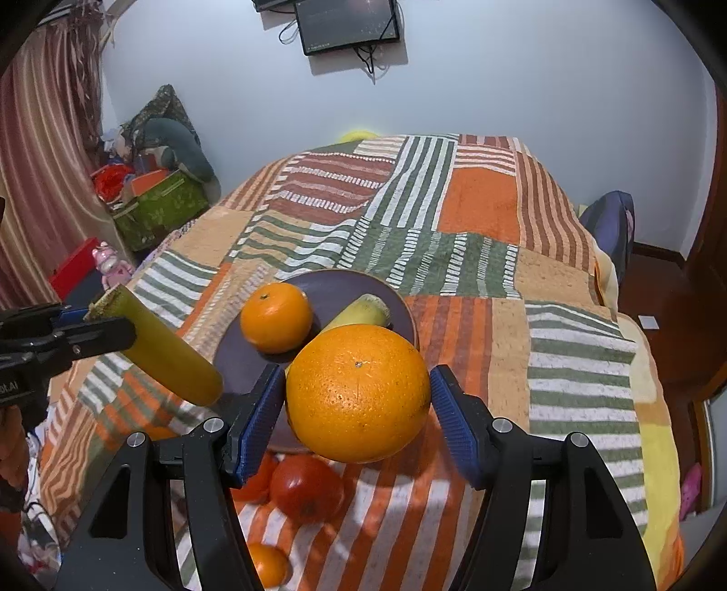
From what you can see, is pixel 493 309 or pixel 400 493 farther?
pixel 493 309

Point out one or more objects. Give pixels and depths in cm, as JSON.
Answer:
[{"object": "big orange", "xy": [358, 393], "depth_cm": 9.6}]

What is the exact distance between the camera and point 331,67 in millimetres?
880

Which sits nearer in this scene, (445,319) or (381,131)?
(445,319)

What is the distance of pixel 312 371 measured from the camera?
0.348ft

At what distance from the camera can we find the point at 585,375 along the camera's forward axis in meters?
0.172

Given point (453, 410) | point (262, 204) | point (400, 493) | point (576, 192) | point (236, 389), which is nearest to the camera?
point (453, 410)

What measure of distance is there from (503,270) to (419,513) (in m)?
0.283

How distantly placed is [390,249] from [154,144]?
1.554 meters

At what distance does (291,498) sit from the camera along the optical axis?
0.420 feet

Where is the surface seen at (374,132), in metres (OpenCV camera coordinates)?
(0.083, -0.744, 1.076)

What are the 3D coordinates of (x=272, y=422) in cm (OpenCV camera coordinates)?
(-3.0, 4.3, 9.1)

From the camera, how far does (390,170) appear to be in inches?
17.83

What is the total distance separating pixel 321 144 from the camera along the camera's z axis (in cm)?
116.4

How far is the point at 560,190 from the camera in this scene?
394 mm

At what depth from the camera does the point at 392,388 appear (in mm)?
98

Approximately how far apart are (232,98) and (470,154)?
1251 mm

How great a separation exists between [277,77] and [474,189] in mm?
1146
